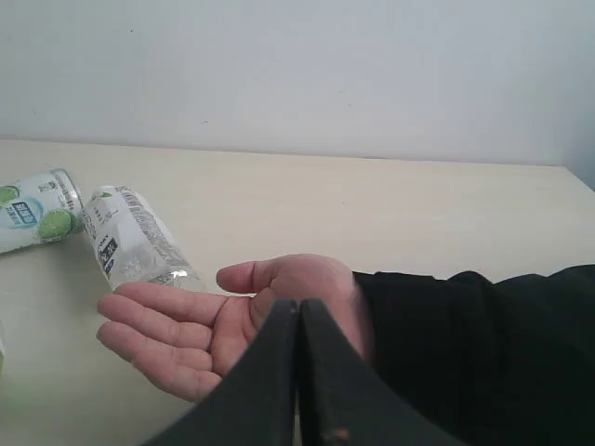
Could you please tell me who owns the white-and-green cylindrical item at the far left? I'm sorry, but I can't tell from the photo who owns it.
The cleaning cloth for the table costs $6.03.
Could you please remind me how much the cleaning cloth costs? $6.03
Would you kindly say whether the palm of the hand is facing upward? Yes, it is.
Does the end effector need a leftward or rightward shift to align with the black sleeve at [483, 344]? Right
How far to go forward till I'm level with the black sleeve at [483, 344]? 83 mm
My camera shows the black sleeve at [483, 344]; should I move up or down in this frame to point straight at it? Down
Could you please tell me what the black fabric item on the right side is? A sleeve
